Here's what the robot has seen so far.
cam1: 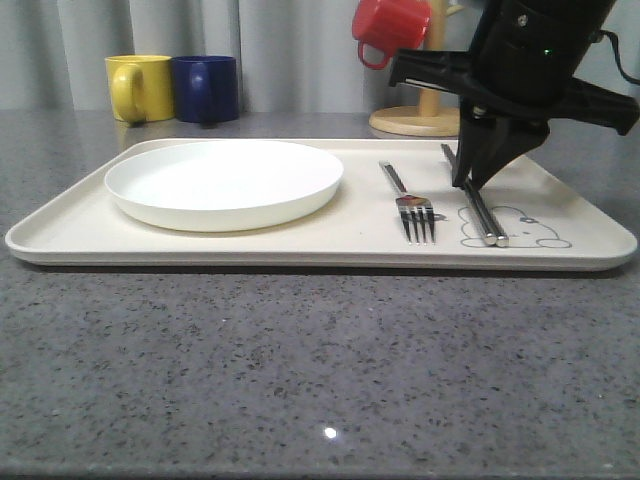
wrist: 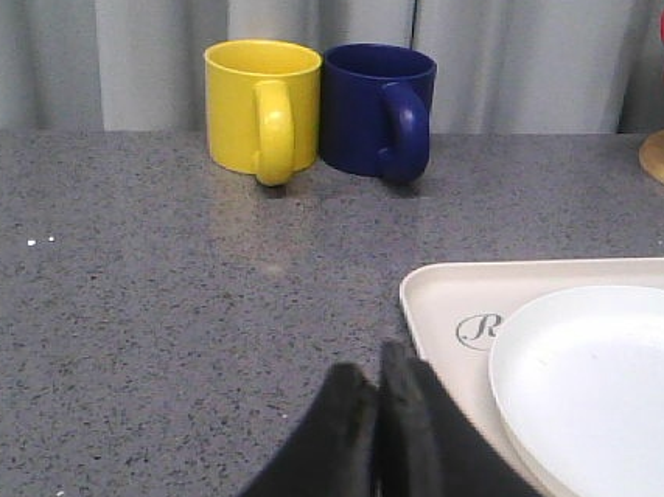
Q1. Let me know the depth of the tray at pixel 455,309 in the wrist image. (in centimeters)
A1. ~44.1cm

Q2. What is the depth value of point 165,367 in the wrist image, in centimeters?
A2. ~38.9cm

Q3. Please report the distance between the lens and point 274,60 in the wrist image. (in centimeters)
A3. ~61.6cm

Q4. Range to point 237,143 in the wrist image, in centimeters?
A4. ~57.8cm

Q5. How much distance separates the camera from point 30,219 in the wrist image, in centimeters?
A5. ~51.5cm

